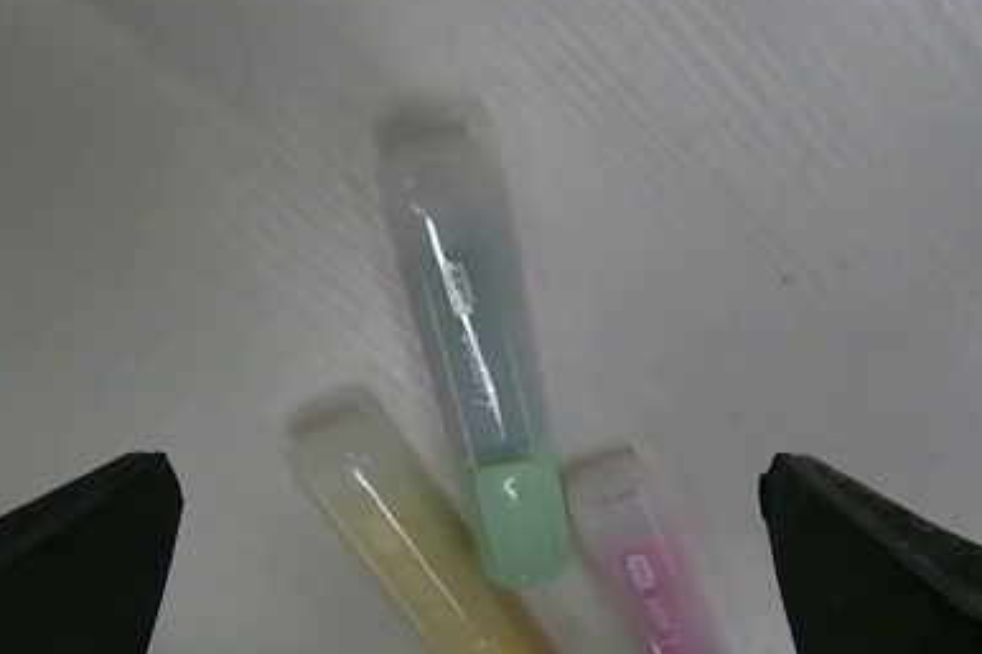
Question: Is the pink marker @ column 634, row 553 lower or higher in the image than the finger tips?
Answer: Lower

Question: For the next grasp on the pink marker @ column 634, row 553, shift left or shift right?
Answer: Right

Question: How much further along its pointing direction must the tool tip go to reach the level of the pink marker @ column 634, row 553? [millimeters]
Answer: 38 mm

